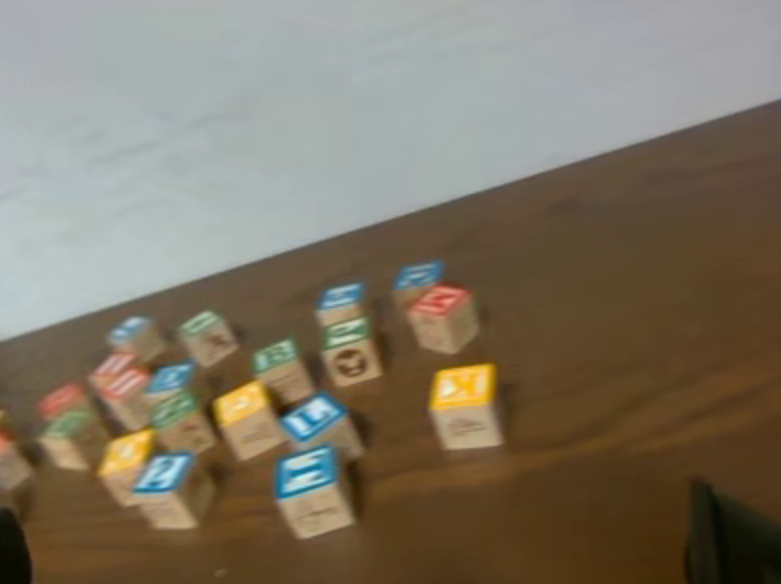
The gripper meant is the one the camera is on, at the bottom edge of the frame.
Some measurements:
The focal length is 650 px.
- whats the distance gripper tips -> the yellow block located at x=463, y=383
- approximately 0.244 metres
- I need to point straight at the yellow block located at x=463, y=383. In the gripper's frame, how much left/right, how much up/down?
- right by 0.059 metres; down by 0.092 metres
